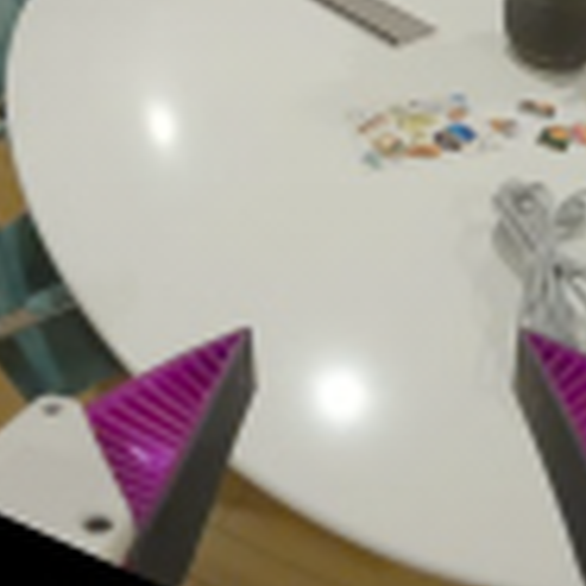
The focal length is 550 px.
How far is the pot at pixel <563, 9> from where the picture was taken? 0.711m
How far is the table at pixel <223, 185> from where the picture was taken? 0.745m
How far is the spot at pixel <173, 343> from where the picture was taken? 0.611m
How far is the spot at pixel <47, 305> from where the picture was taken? 0.791m
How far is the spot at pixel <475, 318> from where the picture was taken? 0.589m
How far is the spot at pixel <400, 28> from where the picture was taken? 0.950m
